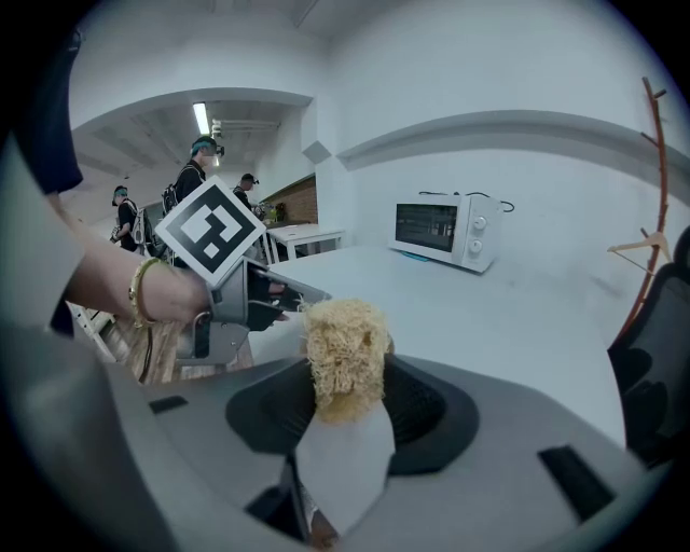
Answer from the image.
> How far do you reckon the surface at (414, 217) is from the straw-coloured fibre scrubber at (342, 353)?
641 mm.
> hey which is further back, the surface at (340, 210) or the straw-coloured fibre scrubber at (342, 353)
The surface at (340, 210).
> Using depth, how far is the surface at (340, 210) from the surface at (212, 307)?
1584 mm.
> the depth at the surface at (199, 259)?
95 mm.
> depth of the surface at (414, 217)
601 mm.
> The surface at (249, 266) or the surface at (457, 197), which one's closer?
The surface at (249, 266).
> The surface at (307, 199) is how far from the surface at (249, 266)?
2520 mm.
